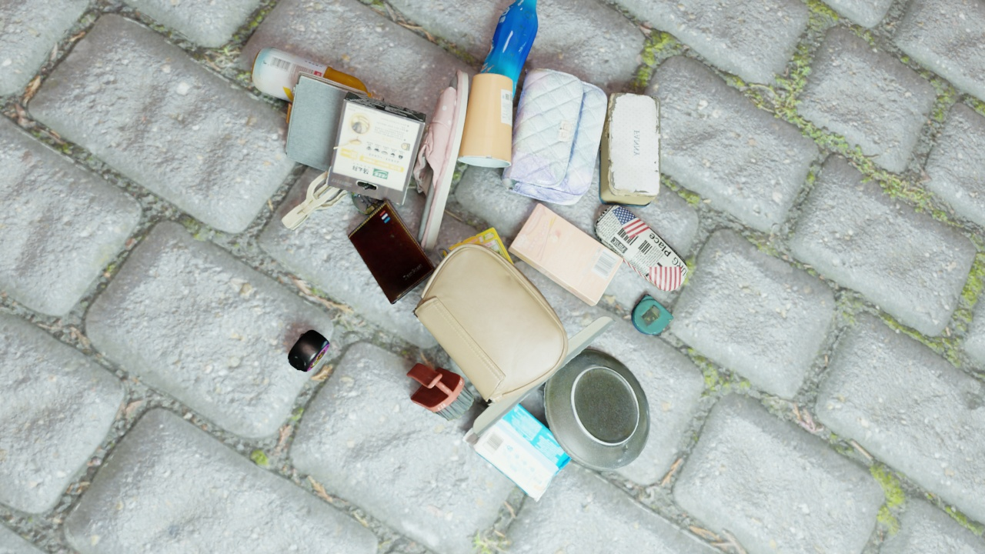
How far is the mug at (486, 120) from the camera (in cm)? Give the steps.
Edge pixels: (494, 74), (483, 167)
Actual span ~ 13.5 cm
Span in pixels = sqrt((494 - 483)**2 + (167 - 74)**2) = 94 px
Focal length ~ 710 px
Depth = focal length * actual span / span in pixels = 710 * 13.5 / 94 = 102.0 cm
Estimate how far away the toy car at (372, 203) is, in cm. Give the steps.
Edge pixels: (350, 195), (401, 206)
Actual span ~ 7.8 cm
Span in pixels = sqrt((401 - 350)**2 + (206 - 195)**2) = 52 px
Depth = focal length * actual span / span in pixels = 710 * 7.8 / 52 = 106.5 cm
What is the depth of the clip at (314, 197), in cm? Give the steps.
Edge pixels: (328, 174), (281, 221)
Actual span ~ 9.5 cm
Span in pixels = sqrt((328 - 281)**2 + (221 - 174)**2) = 66 px
Depth = focal length * actual span / span in pixels = 710 * 9.5 / 66 = 102.2 cm
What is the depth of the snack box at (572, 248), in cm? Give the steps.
Edge pixels: (522, 226), (609, 283)
Actual span ~ 15.9 cm
Span in pixels = sqrt((609 - 522)**2 + (283 - 226)**2) = 104 px
Depth = focal length * actual span / span in pixels = 710 * 15.9 / 104 = 108.5 cm
